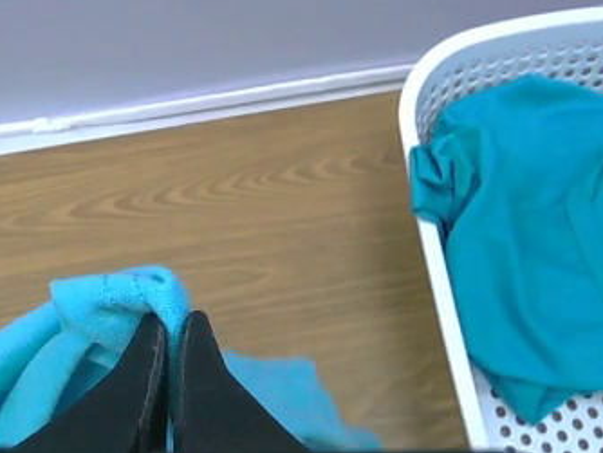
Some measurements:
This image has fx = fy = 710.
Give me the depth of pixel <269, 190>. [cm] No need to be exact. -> ~53cm
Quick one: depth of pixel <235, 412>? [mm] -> ~91mm
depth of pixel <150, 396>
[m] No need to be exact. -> ~0.10m
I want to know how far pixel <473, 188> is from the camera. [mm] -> ~430mm
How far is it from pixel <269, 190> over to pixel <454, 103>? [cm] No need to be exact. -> ~14cm
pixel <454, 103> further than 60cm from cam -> no
